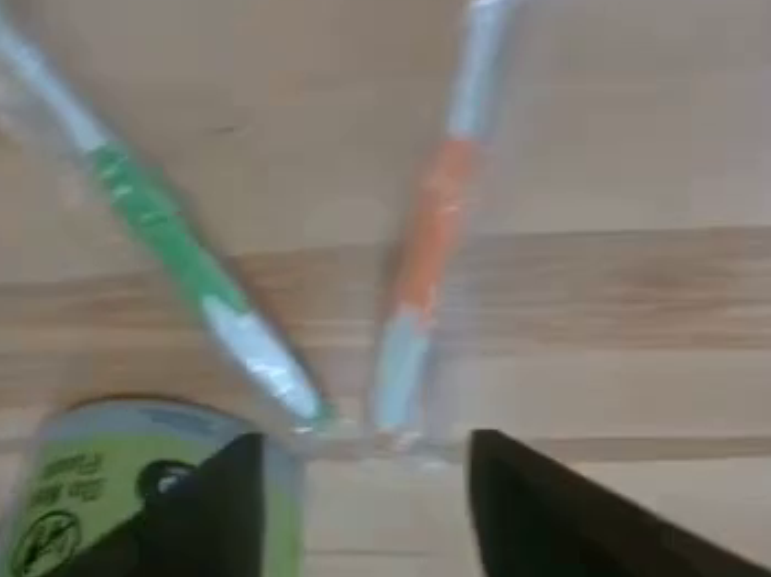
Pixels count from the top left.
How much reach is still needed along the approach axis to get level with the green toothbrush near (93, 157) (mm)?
about 84 millimeters
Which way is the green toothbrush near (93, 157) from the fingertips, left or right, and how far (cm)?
6.4 centimeters to the left
